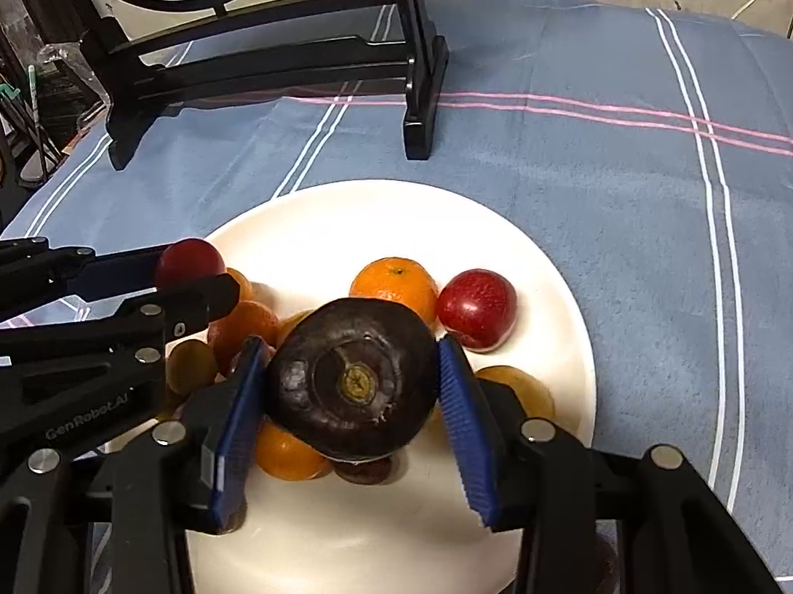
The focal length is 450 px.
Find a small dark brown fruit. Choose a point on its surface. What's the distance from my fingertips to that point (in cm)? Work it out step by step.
Where the fingertips would meet: pixel (359, 356), depth ≈ 12.9 cm
Small dark brown fruit: pixel (355, 370), depth ≈ 11.0 cm
Forward = object depth − fingertip depth = 11.0 − 12.9 = -1.9 cm
Right of the fingertips ≈ -0.1 cm
Down from the fingertips ≈ -0.2 cm
Distance = √(forward² + right² + down²) = √((-1.9)² + (-0.1)² + (-0.2)²) = 1.9 cm
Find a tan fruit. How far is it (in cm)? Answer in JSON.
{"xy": [529, 390], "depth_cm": 16.9}
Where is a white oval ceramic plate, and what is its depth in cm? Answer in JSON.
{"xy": [331, 564], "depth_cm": 16.5}
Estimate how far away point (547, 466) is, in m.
0.065
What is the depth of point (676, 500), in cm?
5.1
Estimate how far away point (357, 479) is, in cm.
17.6
